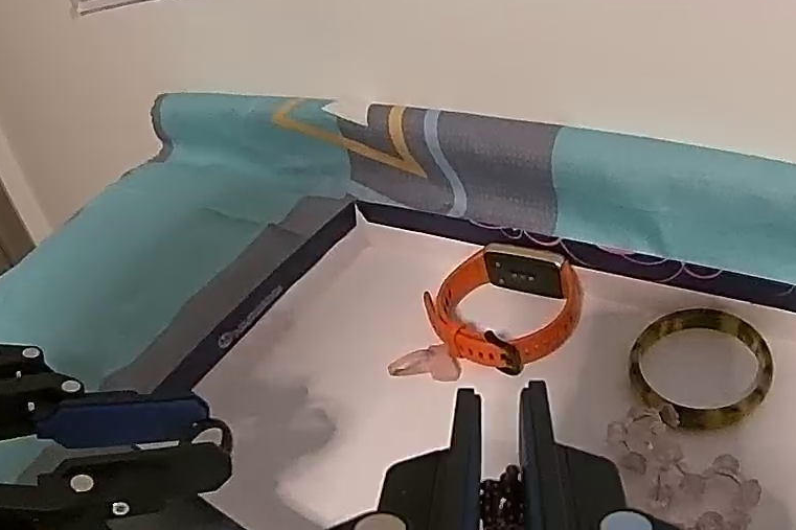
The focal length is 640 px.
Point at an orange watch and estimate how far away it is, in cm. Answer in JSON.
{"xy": [499, 265], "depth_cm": 31.3}
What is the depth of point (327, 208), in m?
0.408
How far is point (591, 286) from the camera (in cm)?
30.3
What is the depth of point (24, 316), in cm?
37.3
